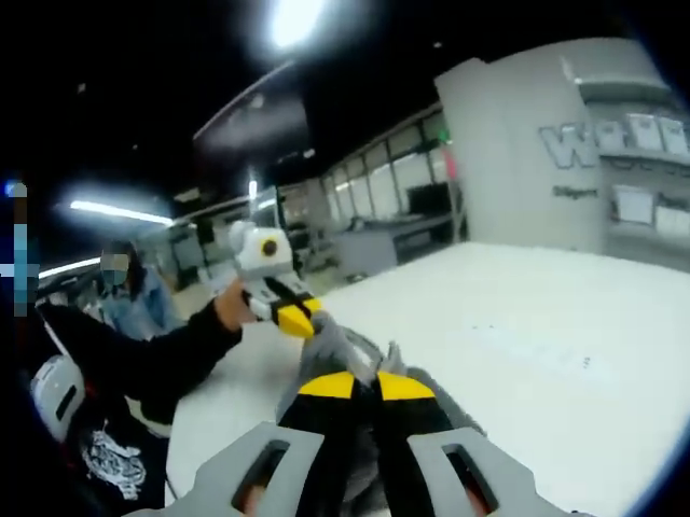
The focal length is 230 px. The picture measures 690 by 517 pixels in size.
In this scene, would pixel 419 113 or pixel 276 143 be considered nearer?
pixel 276 143

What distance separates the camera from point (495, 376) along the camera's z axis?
25.9 cm

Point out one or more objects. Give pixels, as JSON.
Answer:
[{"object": "towel", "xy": [350, 345]}]

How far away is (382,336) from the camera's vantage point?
44.4cm

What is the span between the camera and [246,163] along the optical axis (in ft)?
2.024

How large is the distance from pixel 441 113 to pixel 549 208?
90.85 inches

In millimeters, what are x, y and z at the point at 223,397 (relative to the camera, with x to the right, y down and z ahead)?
(-250, 234, 312)

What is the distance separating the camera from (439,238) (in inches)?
100.04

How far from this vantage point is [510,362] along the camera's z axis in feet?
0.893

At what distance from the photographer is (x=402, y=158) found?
3.907 metres

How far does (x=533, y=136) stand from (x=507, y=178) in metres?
0.602

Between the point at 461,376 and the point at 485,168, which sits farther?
the point at 485,168

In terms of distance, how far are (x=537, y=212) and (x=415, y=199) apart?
244.6cm

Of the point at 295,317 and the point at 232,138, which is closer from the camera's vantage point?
the point at 295,317

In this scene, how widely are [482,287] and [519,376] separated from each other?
0.340 meters

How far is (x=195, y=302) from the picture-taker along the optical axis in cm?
348.5

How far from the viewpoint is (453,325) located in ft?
1.372

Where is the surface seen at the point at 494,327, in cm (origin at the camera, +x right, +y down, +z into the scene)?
(25.0, 10.9, 36.7)
